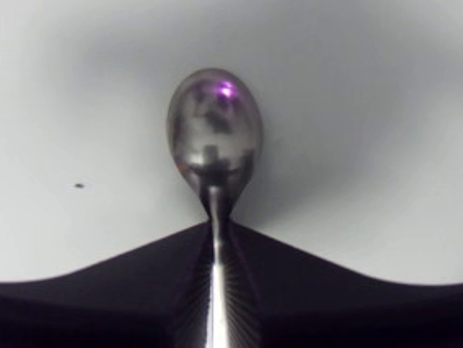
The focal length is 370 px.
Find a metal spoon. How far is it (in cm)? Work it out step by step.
Position in the image: (214, 125)
Endpoints: (181, 172), (261, 134)
Size in the image = √((261 − 181)² + (172 − 134)²) = 89 px
Actual size ≈ 2.6 cm
Depth = focal length × actual size ÷ size in the image = 370 × 2.6 ÷ 89 = 10.8 cm
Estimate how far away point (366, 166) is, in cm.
11.9
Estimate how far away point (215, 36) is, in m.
0.122
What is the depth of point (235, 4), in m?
0.123
